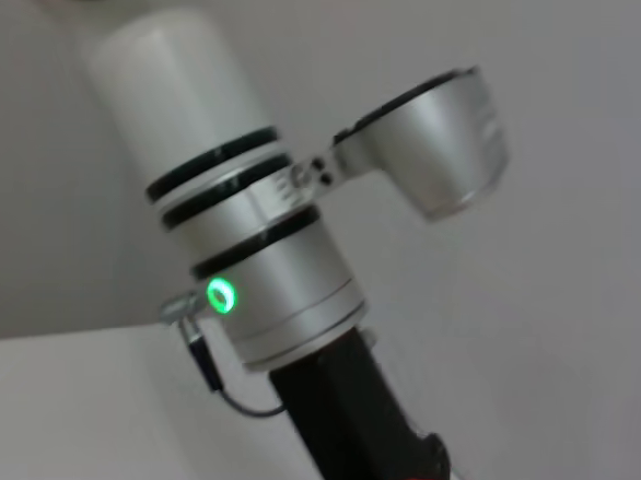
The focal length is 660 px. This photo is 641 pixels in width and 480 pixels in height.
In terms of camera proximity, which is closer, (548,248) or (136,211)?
(548,248)

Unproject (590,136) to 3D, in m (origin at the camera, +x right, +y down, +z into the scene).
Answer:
(0.176, -0.068, 0.436)

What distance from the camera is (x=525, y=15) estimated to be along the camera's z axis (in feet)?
1.527

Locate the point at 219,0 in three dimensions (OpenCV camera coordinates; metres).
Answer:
(-0.118, -0.280, 0.780)

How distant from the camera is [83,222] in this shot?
1.072 meters

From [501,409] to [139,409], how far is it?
11.43 inches

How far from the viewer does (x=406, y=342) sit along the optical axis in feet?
2.038

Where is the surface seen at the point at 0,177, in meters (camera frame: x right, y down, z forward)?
(-0.455, -0.089, 0.950)

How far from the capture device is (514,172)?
1.607 feet

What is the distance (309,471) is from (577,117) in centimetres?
32.2

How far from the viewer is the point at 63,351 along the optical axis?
1.884 ft

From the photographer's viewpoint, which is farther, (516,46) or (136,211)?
(136,211)

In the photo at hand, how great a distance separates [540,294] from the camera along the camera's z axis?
19.22 inches

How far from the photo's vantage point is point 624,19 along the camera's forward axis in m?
0.408

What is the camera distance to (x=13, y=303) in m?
1.075

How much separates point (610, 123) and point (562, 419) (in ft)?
0.707

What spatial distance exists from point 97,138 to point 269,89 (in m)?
0.382

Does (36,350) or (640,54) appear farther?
(36,350)

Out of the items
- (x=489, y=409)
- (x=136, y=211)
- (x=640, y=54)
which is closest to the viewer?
(x=640, y=54)

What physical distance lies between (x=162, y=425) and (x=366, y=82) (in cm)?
34.3

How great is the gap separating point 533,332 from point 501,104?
0.564 feet

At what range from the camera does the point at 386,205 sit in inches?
24.19

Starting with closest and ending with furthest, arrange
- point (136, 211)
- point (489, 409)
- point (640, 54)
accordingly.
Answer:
point (640, 54) → point (489, 409) → point (136, 211)
